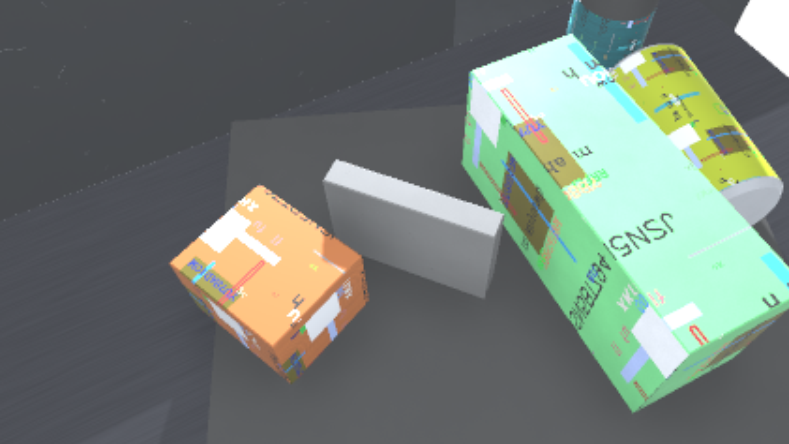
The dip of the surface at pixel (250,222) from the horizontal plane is 0°.
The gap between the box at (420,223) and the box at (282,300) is 0.7 inches.
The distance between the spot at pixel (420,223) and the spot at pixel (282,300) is 3.3 inches.
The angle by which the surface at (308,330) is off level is 90°.
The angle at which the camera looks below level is 57°.
